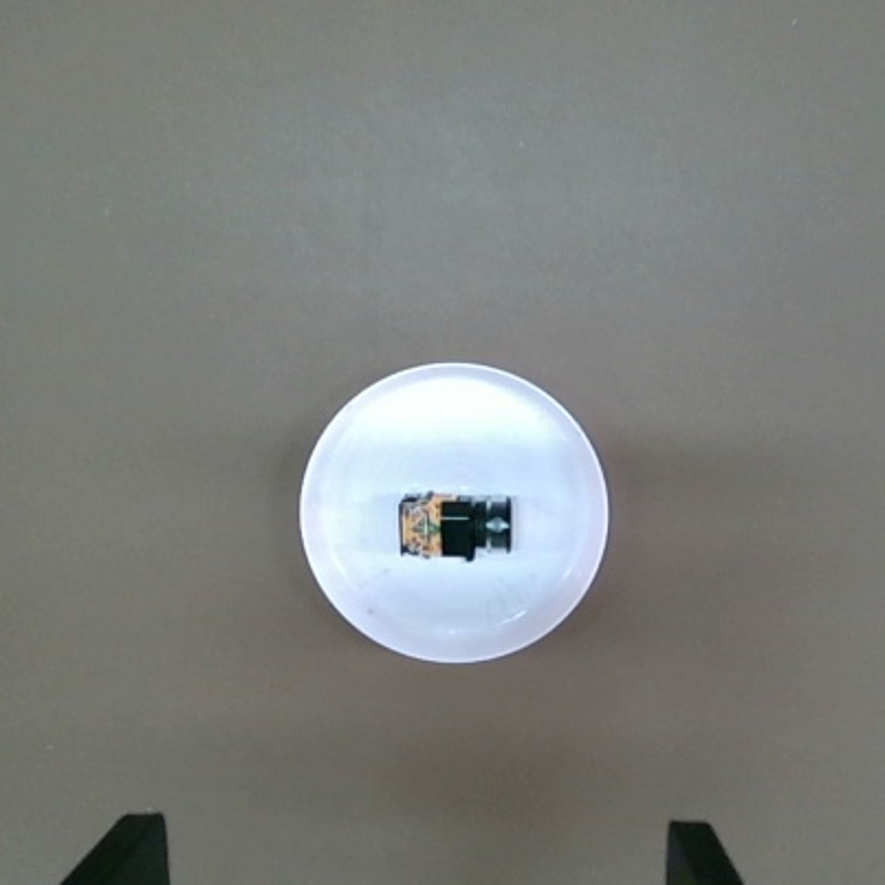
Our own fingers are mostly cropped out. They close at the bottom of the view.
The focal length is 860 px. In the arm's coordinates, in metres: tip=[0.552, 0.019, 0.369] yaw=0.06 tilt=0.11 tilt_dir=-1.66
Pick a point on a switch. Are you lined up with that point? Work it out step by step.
Switch: pixel (452, 529)
Going straight down, the gripper lands at: (466, 501)
Error right in the picture ≈ -0.008 m
Error up in the picture ≈ -0.017 m
Picture right, in the arm's axes = (cos(yaw), sin(yaw)) = (cos(0.06), sin(0.06)) = (0.998, 0.060)
Picture up, in the arm's axes = (-sin(yaw), cos(yaw)) = (-0.060, 0.998)
Move = error right * picture right + error up * picture up = -0.008 * (0.998, 0.060) + (-0.017) * (-0.060, 0.998) = (-0.007, -0.017) m
Goal = tip + move = (0.552, 0.019) + (-0.007, -0.017) = (0.545, 0.002) m
Length of the move = sqrt((-0.007)^2 + (-0.017)^2) = 0.018 m
Lined up (within 0.02 m)? 0.018 < 0.02, so yes
